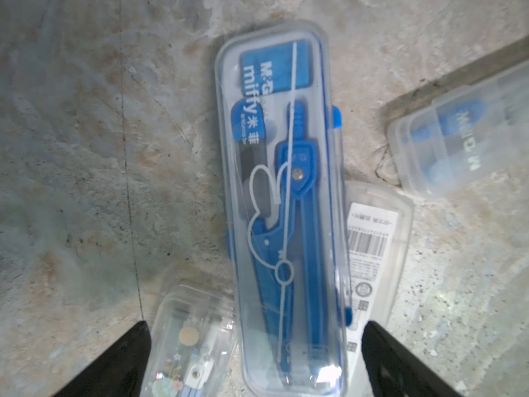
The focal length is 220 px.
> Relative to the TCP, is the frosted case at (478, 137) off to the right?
yep
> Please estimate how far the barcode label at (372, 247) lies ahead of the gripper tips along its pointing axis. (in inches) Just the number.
1.0
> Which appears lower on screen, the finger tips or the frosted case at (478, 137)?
the finger tips
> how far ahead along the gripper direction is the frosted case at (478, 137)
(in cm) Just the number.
4.5
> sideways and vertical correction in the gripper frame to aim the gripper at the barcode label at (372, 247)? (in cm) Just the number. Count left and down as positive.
[-5.7, -2.0]
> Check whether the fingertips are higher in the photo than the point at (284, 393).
yep
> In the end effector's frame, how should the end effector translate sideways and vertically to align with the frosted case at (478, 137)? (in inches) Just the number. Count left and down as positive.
[-4.2, -2.6]
